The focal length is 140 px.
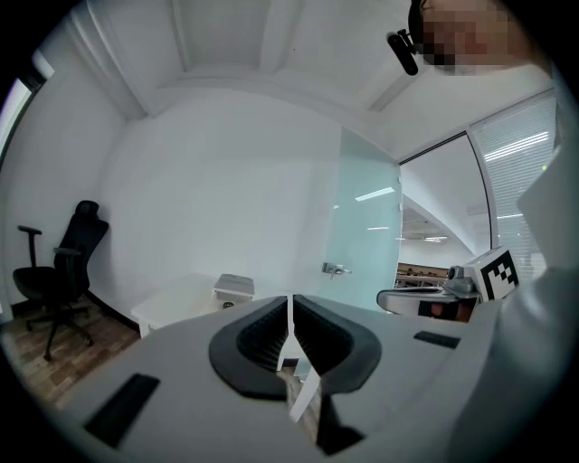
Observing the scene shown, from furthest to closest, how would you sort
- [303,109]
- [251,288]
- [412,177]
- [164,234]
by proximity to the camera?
[412,177]
[303,109]
[164,234]
[251,288]

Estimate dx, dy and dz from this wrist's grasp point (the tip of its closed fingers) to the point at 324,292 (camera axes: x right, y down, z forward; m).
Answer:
(0.265, 0.450, 0.929)

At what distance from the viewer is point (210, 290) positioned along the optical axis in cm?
69.4

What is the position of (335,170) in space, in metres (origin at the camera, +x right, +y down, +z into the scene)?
(0.411, -0.561, 1.171)

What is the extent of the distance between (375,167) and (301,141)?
83.0 centimetres

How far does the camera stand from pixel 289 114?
110.9cm

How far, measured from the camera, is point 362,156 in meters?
1.214

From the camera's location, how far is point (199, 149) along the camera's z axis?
90.6 centimetres

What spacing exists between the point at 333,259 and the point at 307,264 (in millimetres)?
220

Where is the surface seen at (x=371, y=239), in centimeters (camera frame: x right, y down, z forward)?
(75.6, 7.8, 117.2)

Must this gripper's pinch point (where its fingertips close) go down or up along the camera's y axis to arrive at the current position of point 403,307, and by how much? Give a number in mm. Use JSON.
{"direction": "down", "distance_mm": 45}

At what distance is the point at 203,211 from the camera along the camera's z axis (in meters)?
0.905

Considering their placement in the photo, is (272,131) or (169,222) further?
(272,131)

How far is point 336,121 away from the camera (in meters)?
1.239

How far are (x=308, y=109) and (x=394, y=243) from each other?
1696mm

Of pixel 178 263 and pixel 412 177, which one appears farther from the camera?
pixel 412 177

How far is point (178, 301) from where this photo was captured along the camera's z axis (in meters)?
0.476

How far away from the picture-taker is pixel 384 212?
122.9 cm

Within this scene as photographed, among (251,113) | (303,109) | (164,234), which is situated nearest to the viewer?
(164,234)

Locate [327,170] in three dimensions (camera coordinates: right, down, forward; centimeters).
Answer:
(32.8, -54.8, 115.4)

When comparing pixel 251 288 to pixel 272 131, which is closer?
pixel 251 288

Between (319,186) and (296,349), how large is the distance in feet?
3.650

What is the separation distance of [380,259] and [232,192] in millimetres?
1459

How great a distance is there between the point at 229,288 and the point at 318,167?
1.142m

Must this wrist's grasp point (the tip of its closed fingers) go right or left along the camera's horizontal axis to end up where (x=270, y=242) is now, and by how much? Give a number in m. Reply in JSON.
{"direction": "left", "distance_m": 0.157}

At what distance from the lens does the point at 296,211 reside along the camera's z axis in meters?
1.071

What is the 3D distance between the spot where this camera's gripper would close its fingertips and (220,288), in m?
0.606
